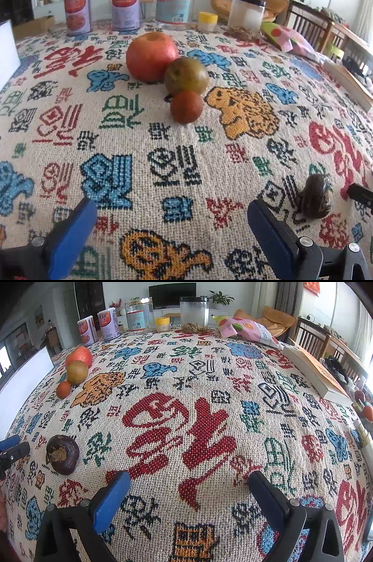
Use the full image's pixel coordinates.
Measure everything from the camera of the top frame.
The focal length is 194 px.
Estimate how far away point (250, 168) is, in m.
0.162
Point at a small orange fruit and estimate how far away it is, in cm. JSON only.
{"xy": [186, 107], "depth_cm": 17.2}
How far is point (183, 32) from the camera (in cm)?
38.0
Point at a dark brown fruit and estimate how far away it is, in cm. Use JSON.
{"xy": [315, 196], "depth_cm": 11.9}
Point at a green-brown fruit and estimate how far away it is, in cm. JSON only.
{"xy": [186, 76], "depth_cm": 18.6}
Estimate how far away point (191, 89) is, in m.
0.190
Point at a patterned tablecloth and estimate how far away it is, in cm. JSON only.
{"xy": [143, 158], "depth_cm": 16.0}
